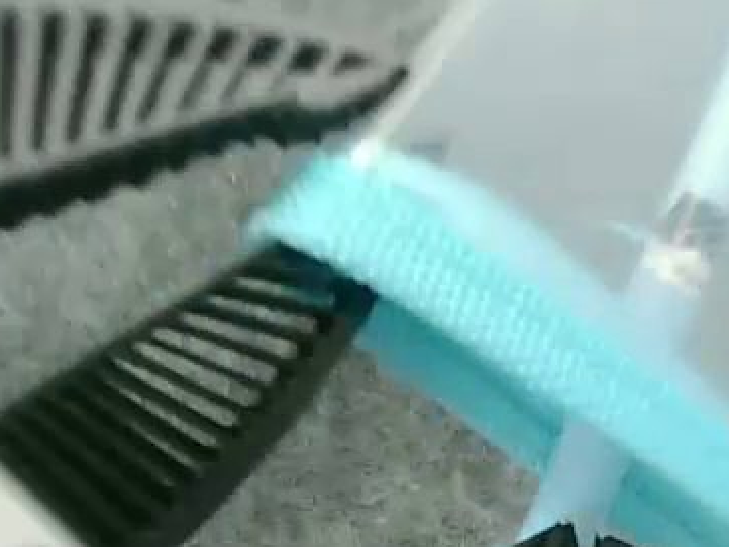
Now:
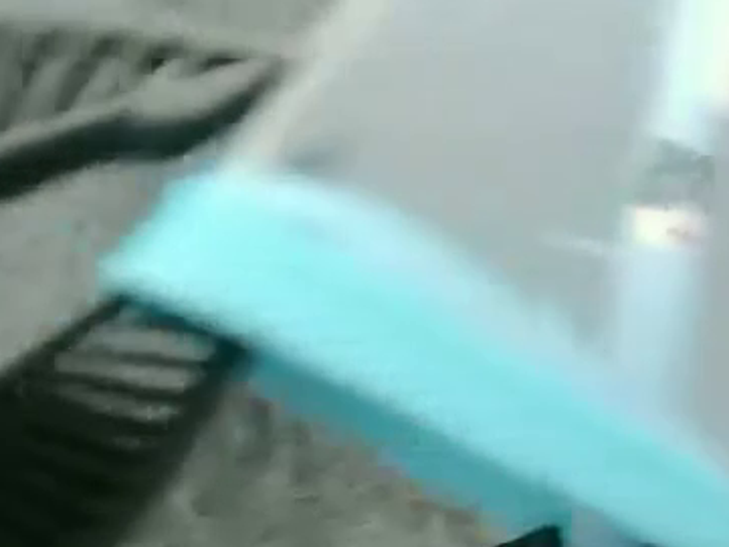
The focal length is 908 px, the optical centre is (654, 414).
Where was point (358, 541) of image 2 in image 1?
[383, 491]
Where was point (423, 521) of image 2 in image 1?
[444, 478]
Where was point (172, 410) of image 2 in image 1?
[287, 357]
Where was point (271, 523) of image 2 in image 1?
[305, 469]
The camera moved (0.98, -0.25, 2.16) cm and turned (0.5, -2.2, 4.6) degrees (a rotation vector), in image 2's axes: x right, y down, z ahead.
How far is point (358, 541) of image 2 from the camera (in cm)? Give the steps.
Same point in image 1: (383, 491)
Lens distortion: small
Without the rotation = (383, 491) rotated by (-0.5, 2.2, -4.6) degrees = (428, 518)
Shift in x = 428 - 358 = 70 px
Pixels from centre = 428 - 654 = -226 px
Depth = (focal length * move right - pixels from centre * move ahead) / shift = (908 * 0.98 - (-226) * 2.16) / 70 = (889.84 - (-488.16)) / 70 = 1378 / 70 = 19.7 cm
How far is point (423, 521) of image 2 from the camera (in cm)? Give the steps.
Same point in image 1: (444, 478)
Lens distortion: small
Without the rotation = (444, 478) rotated by (-0.5, 2.2, -4.6) degrees = (486, 501)
Shift in x = 486 - 423 = 63 px
Pixels from centre = 486 - 654 = -168 px
Depth = (focal length * move right - pixels from centre * move ahead) / shift = (908 * 0.98 - (-168) * 2.16) / 63 = (889.84 - (-362.88)) / 63 = 1252.72 / 63 = 19.9 cm
